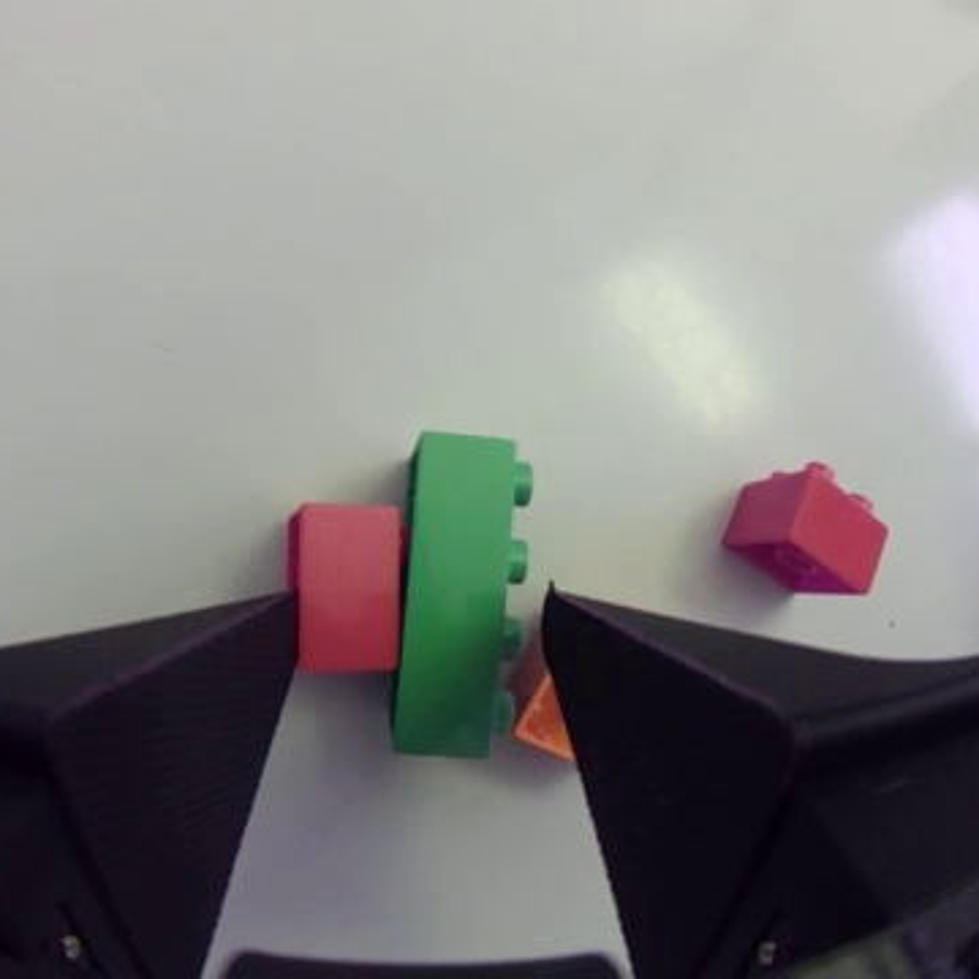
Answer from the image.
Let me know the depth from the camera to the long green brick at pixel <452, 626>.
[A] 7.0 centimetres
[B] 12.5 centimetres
B
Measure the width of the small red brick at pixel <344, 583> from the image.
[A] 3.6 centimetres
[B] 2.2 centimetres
B
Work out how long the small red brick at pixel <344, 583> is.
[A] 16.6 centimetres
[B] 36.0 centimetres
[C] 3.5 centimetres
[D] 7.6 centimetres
C
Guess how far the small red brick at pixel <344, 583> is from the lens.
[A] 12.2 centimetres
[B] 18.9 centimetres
A
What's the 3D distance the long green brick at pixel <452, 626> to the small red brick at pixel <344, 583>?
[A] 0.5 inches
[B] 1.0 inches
B
